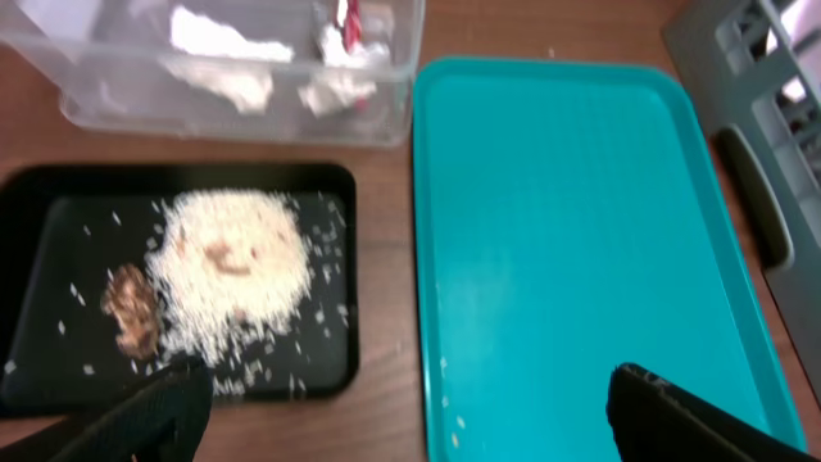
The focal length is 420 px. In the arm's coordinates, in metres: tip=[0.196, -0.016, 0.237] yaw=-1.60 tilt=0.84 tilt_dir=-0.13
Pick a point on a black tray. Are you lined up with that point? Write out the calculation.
Black tray: at (60, 199)
Where the gripper would land if lowered straight down: (373, 391)
Error right in the image: about -0.270 m
Error up in the image: about 0.146 m
Image right, in the arm's axes = (cos(yaw), sin(yaw)) = (cos(-1.60), sin(-1.60)) = (-0.029, -1.000)
Image up, in the arm's axes = (-sin(yaw), cos(yaw)) = (1.000, -0.029)
Move = error right * image right + error up * image up = -0.270 * (-0.029, -1.000) + 0.146 * (1.000, -0.029) = (0.154, 0.266) m
Target = tip + move = (0.196, -0.016) + (0.154, 0.266) = (0.350, 0.250) m
Distance to move = sqrt(0.154^2 + 0.266^2) = 0.307 m
Lined up (within 0.02 m)? 0.307 >= 0.02, so no
